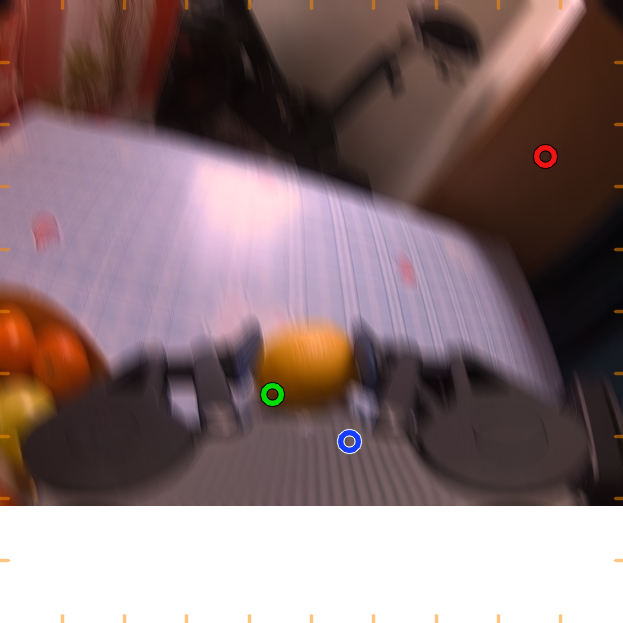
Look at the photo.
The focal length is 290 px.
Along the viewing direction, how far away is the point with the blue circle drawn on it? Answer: I'd say 5.3 centimeters.
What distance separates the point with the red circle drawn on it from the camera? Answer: The camera is 32.1 centimeters from the point with the red circle drawn on it.
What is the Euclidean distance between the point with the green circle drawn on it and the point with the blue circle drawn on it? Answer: My estimate is 7.6 centimeters.
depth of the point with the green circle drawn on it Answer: Maybe 12.1 centimeters.
